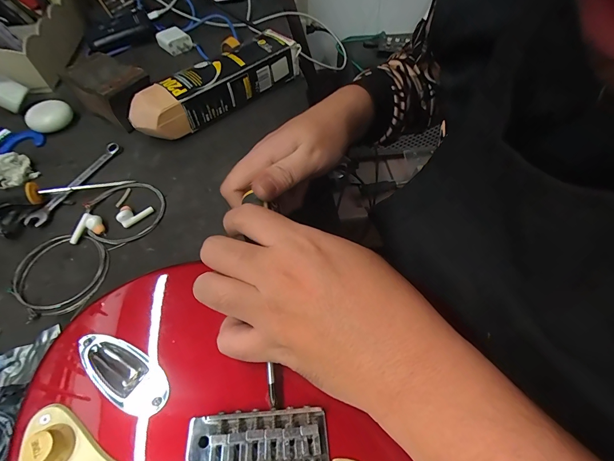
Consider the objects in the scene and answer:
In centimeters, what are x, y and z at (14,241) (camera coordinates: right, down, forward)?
(-30.5, 1.1, 33.3)

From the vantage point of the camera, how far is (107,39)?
1.799ft

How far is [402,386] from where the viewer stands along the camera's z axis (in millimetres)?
161

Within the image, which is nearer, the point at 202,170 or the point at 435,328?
the point at 435,328

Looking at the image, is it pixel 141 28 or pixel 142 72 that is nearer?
pixel 142 72

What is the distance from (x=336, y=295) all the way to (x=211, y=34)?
58.2 centimetres

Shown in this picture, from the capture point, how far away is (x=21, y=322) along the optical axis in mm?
287

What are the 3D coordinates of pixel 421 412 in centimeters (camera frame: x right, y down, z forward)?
(5.6, 8.8, 15.6)

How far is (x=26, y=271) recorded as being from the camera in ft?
1.03

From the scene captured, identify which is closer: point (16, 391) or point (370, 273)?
point (370, 273)

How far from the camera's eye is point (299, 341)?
0.587 ft

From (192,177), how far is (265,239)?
22.8 centimetres

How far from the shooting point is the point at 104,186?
370mm

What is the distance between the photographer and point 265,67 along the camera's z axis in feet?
1.42

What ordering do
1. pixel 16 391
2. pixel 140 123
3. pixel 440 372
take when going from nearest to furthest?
pixel 440 372
pixel 16 391
pixel 140 123

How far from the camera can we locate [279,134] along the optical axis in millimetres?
285

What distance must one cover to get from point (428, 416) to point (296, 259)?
0.10 meters

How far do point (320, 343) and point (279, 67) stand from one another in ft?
1.32

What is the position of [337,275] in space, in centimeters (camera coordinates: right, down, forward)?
(1.7, 2.6, 18.0)

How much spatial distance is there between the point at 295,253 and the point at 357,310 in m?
0.05

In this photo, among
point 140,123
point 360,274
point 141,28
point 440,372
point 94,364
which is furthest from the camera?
point 141,28

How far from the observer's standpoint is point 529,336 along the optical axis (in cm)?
24.4

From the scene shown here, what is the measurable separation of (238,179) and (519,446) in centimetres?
24.1
